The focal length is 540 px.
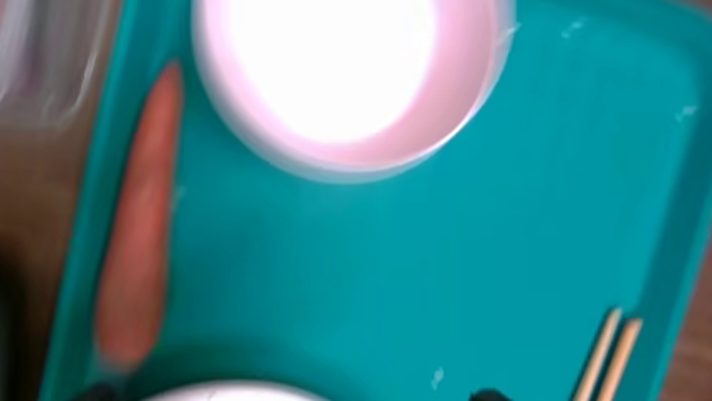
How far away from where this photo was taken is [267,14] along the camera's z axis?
20.8cm

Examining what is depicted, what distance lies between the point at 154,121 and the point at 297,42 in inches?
2.69

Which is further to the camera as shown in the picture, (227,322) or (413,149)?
(227,322)

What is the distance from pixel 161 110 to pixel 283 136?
0.188ft

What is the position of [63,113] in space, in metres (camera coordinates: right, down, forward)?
(-0.128, -0.038, 0.225)

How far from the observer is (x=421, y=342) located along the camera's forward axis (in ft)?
0.904

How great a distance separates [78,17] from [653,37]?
274 millimetres

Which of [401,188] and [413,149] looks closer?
[413,149]

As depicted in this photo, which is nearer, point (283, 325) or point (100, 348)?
point (100, 348)

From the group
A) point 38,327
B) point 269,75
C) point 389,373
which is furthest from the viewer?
point 389,373

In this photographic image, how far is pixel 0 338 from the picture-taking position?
0.223 metres

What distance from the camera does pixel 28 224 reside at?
0.226m

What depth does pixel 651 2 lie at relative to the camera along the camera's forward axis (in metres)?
0.279

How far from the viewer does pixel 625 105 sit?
0.955 ft

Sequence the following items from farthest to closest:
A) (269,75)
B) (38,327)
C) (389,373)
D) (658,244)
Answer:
(658,244)
(389,373)
(38,327)
(269,75)

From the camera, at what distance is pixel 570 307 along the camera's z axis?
11.59 inches

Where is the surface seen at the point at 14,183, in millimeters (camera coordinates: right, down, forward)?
(-152, -8, 223)

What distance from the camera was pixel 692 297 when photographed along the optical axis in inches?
12.44

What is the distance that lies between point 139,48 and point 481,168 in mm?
169

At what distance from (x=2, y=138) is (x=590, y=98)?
0.921ft

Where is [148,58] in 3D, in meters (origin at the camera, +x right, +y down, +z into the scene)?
(-0.090, -0.061, 0.226)

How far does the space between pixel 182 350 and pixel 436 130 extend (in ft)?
0.502

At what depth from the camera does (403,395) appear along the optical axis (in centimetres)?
27.6
